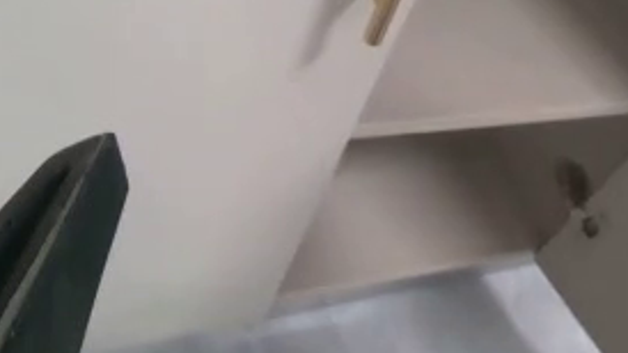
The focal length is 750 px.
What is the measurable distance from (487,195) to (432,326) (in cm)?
18.7

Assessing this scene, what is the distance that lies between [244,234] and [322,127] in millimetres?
147

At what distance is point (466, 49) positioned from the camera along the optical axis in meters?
0.71

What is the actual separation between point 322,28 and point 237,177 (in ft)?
0.52

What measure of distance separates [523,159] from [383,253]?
0.23 m

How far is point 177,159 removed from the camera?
0.54 metres

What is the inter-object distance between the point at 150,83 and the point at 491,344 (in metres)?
0.68

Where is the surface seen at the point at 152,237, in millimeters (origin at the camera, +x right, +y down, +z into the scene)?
(-132, 50, 618)

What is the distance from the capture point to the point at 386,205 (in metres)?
0.93

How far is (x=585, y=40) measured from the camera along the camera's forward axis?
0.77 metres

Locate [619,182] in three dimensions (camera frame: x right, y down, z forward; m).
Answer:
(0.341, 0.006, 0.818)

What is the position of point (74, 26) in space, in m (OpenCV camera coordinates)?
(-0.130, -0.082, 0.414)

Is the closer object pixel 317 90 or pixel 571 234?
pixel 317 90

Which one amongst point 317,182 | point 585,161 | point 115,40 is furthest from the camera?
point 585,161

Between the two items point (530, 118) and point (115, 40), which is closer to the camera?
point (115, 40)

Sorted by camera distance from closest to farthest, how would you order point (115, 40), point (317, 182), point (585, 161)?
1. point (115, 40)
2. point (317, 182)
3. point (585, 161)

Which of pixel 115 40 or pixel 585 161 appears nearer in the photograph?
pixel 115 40

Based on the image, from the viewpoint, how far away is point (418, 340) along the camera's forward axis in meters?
0.95

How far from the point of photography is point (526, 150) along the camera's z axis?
3.129ft

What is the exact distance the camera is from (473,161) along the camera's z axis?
100.5cm

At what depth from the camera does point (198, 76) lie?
0.48 meters

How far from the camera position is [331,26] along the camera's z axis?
1.569ft

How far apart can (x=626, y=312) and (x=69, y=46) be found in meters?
0.68
